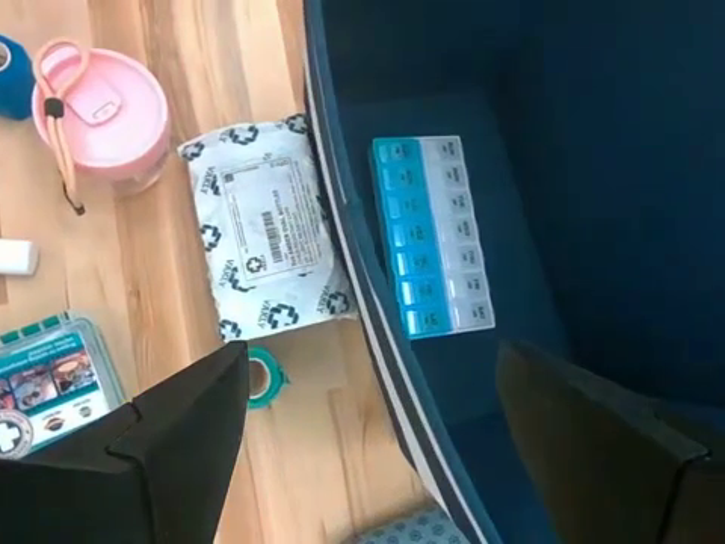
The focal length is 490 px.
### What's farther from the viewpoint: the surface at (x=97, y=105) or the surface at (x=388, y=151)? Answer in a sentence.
Of the two, the surface at (x=97, y=105) and the surface at (x=388, y=151), the farther is the surface at (x=388, y=151).

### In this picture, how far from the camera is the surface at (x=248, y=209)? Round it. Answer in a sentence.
The camera's distance to the surface at (x=248, y=209) comes out to 40 centimetres.

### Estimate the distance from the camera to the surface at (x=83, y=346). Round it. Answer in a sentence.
The distance between the lens and the surface at (x=83, y=346) is 34 centimetres.

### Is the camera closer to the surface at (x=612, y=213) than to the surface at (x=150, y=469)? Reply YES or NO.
NO

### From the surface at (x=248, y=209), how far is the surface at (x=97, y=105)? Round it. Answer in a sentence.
Between the surface at (x=248, y=209) and the surface at (x=97, y=105), the distance is 13 centimetres.

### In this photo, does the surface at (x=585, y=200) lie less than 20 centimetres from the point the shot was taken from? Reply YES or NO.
NO

